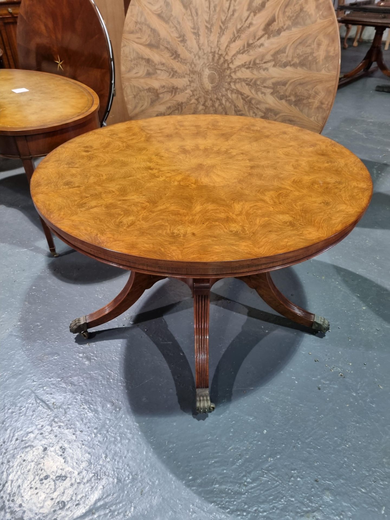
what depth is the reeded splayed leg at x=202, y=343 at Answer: 196.3 cm.
